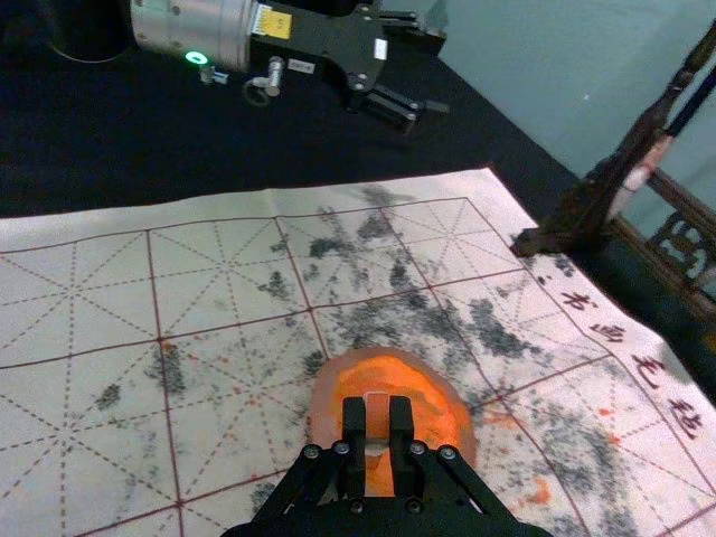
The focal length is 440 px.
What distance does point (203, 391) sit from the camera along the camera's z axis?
257 millimetres

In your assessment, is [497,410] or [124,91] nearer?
[497,410]

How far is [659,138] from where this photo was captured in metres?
0.300

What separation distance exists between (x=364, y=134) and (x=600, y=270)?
0.914 ft

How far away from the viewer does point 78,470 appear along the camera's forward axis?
0.218 m

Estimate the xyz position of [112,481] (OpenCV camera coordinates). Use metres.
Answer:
(-0.121, 0.106, 0.217)

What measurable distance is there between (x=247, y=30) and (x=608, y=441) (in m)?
0.356

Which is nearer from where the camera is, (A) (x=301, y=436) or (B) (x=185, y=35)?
(A) (x=301, y=436)

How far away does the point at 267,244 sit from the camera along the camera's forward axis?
34.8cm

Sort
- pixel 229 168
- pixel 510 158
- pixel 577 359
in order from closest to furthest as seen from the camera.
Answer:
pixel 577 359 → pixel 229 168 → pixel 510 158

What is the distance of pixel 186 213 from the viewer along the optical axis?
1.168 ft

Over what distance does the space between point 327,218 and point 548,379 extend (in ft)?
0.704

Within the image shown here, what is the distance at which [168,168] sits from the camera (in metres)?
0.392

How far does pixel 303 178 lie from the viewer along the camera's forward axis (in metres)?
0.418

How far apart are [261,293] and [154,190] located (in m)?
0.142

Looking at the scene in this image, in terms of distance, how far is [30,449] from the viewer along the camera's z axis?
22.1 cm

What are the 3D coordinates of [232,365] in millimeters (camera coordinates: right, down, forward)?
(-76, 60, 272)
